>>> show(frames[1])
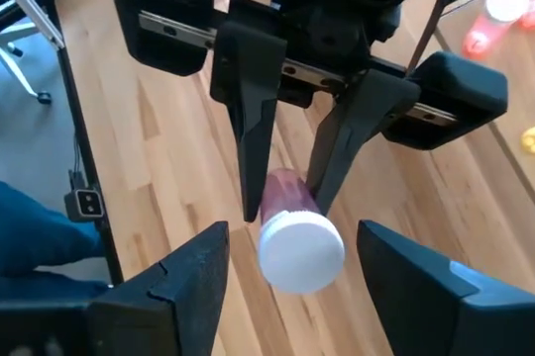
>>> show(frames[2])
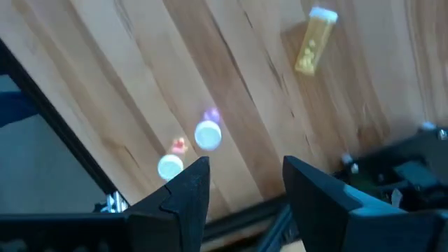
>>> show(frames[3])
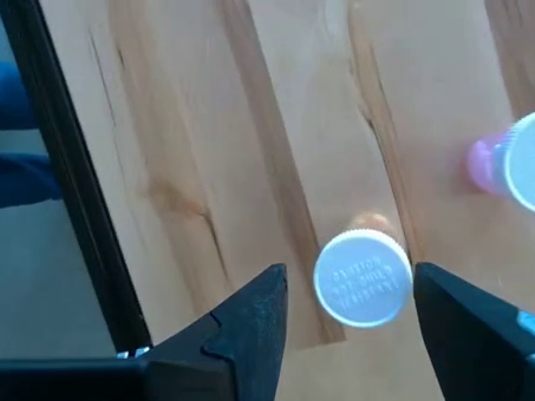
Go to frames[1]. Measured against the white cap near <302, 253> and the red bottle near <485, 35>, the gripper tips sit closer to the white cap.
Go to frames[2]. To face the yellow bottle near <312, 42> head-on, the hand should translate 8.5 cm right and 5.5 cm up.
